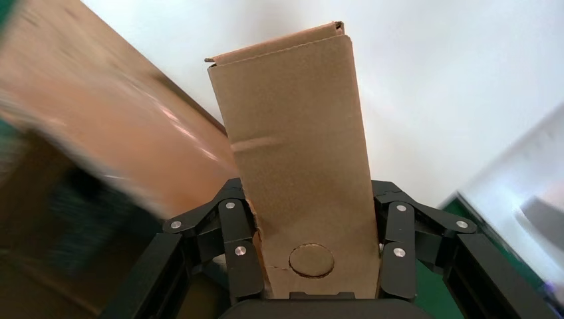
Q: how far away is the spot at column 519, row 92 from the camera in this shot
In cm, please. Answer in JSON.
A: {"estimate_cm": 34.2}
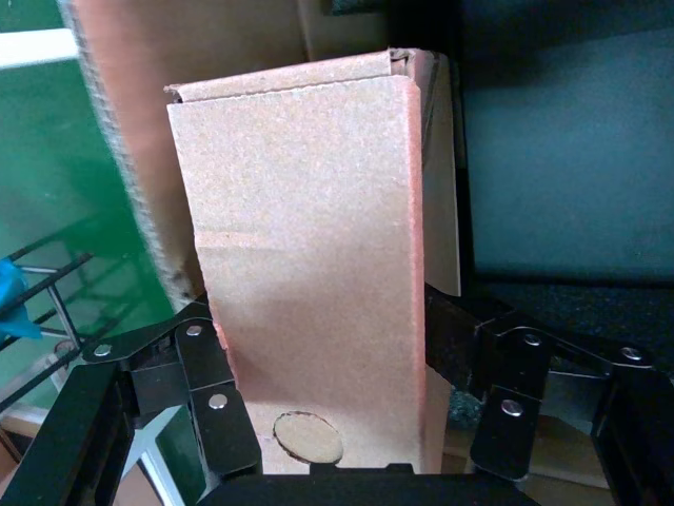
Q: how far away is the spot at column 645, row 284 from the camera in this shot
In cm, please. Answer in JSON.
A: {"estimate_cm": 33.3}
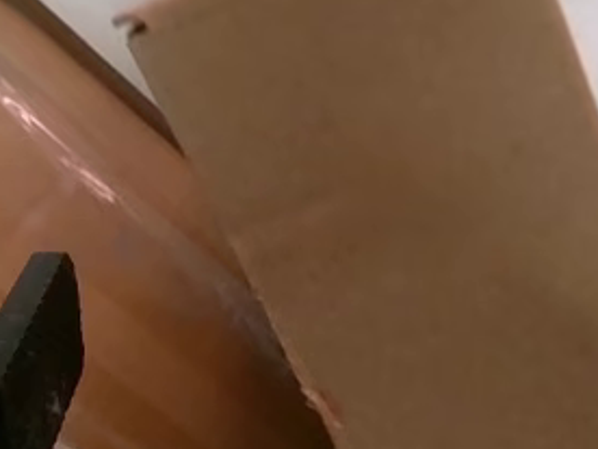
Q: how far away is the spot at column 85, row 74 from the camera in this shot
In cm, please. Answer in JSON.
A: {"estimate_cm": 32.3}
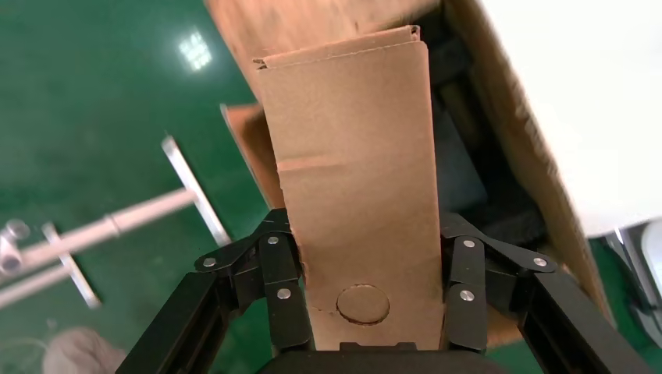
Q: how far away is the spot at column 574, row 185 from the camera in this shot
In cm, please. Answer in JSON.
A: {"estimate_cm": 46.6}
